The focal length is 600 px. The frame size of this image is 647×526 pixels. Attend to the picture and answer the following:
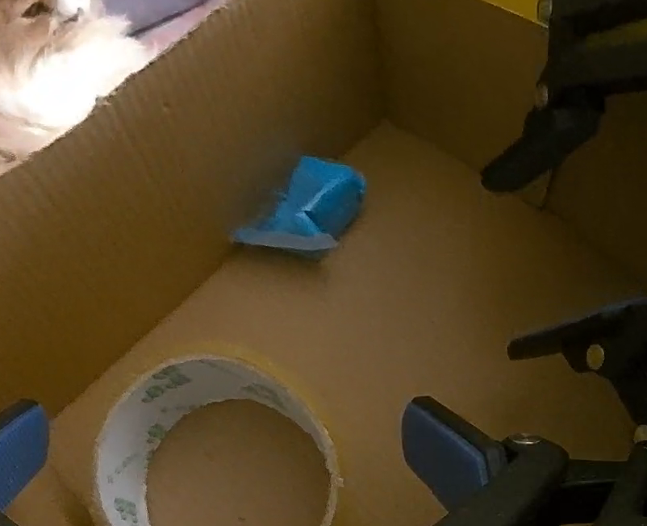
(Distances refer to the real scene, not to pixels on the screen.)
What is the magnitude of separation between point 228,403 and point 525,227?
142 millimetres

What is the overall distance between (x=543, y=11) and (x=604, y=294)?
118 mm

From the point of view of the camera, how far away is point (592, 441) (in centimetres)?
20.1

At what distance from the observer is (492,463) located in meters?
0.10

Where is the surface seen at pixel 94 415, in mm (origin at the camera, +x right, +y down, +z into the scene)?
(-92, 63, 229)

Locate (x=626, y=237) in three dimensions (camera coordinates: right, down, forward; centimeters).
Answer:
(12.3, -1.0, 22.2)

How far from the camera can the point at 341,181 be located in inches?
9.79

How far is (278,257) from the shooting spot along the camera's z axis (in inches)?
10.22

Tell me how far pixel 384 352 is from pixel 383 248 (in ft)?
0.15

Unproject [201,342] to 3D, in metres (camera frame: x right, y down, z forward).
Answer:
(-0.050, 0.033, 0.243)

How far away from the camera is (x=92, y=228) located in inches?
7.91

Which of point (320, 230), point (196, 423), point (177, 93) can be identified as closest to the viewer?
point (177, 93)

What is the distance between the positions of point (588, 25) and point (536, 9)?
4.1cm

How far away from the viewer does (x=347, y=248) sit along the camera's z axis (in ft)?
0.85

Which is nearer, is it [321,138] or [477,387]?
[477,387]

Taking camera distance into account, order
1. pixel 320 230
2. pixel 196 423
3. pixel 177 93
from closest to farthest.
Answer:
pixel 177 93 < pixel 196 423 < pixel 320 230

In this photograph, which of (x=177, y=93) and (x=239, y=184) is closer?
(x=177, y=93)

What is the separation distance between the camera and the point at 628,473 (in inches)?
3.34

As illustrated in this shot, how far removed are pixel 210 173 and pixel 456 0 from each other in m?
0.12

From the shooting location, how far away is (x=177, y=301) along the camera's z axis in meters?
0.25

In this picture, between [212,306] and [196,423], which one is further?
[212,306]

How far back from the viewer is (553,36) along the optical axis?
0.541ft

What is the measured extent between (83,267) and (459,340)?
145mm
